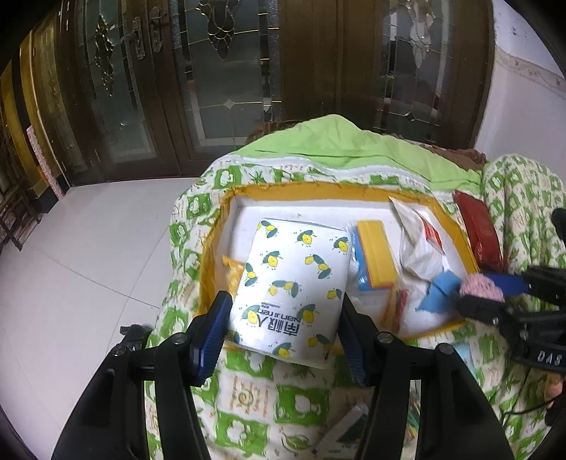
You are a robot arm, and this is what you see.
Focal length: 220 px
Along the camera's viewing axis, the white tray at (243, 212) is 0.28 meters out.
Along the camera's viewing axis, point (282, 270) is 0.11 meters out.
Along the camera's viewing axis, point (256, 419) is 0.13 meters out.
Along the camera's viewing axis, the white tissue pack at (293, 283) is 0.11 meters out.
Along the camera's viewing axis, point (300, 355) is 0.09 meters out.
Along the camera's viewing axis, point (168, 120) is 0.97 meters out.
